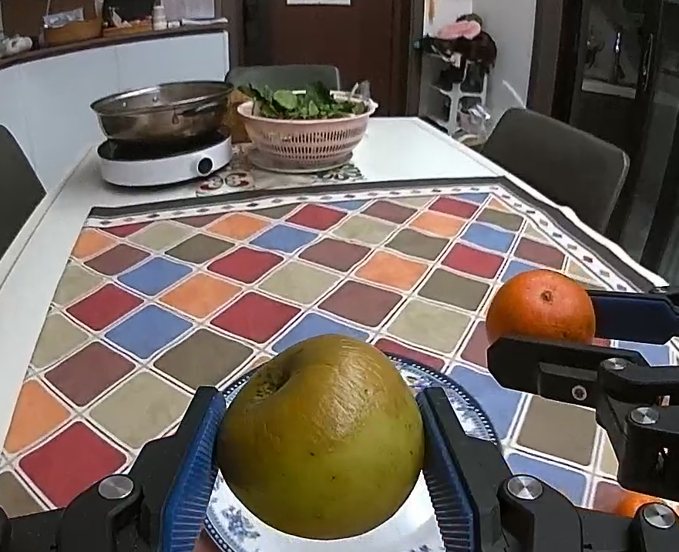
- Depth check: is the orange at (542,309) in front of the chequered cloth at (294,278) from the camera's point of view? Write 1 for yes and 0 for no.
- 1
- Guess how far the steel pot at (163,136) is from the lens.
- approx. 28 inches
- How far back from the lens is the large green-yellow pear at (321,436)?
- approx. 3 inches
